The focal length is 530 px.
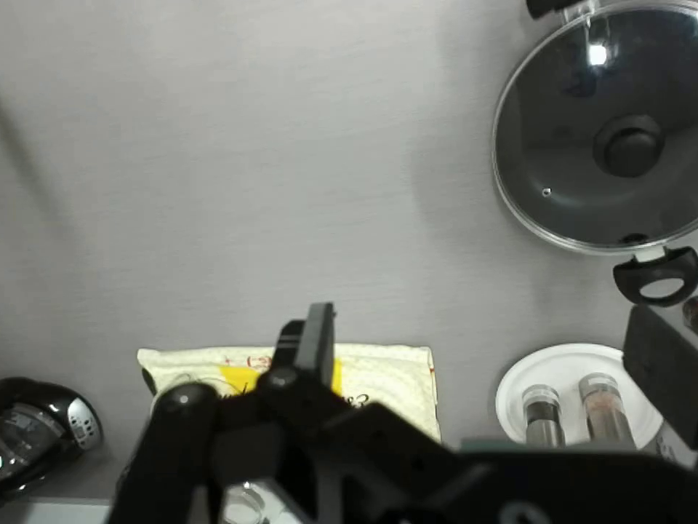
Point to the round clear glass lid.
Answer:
[635, 131]

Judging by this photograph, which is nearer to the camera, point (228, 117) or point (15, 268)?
point (228, 117)

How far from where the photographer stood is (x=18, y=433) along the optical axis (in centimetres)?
109.0

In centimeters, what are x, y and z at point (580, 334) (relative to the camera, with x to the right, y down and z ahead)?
(32.5, 10.2, 73.2)

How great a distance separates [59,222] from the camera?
2.939 ft

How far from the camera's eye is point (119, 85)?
74.6 centimetres

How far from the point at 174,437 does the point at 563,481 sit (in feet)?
0.22

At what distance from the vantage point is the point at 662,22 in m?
0.46

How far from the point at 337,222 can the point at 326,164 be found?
8.5 cm

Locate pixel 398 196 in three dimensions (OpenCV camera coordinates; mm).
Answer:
(66, -88, 711)

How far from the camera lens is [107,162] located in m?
0.81

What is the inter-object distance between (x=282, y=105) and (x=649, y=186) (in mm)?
448

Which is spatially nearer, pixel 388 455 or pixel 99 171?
pixel 388 455

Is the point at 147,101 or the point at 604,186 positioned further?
the point at 147,101

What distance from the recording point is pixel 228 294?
0.87 metres

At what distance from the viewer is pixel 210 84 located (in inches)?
27.97

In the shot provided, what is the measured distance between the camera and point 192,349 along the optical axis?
37.64 inches

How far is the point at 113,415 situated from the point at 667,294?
102.2cm
